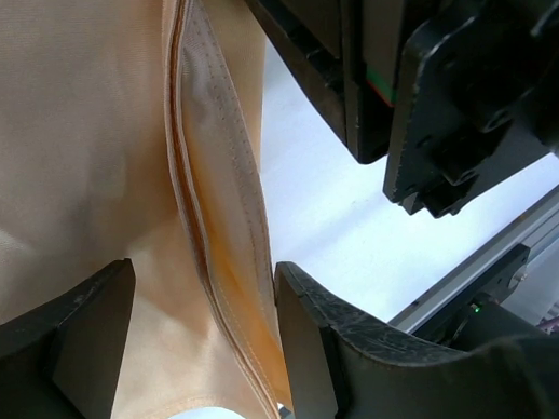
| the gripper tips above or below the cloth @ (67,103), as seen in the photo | below |
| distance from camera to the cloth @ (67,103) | 122 mm |
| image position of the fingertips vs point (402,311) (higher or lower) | higher |
